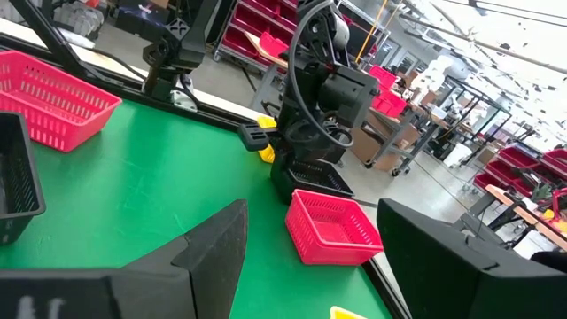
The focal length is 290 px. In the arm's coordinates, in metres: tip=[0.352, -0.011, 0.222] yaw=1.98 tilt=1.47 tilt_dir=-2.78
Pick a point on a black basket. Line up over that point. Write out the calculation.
Black basket: at (22, 203)
Going straight down, the gripper lands: below the picture
Offset right in the picture ~ -0.187 m
Offset up in the picture ~ 0.122 m
Picture right, in the arm's axes = (cos(yaw), sin(yaw)) = (cos(1.98), sin(1.98)) = (-0.398, 0.917)
Picture up, in the arm's axes = (-sin(yaw), cos(yaw)) = (-0.917, -0.398)
Move = offset right * picture right + offset up * picture up = -0.187 * (-0.398, 0.917) + 0.122 * (-0.917, -0.398) = (-0.037, -0.220) m
Goal = tip + move = (0.352, -0.011) + (-0.037, -0.220) = (0.315, -0.231) m
Distance to move = sqrt((-0.037)**2 + (-0.220)**2) = 0.223 m
Already lined up (within 0.02 m)? 0.223 >= 0.02, so no
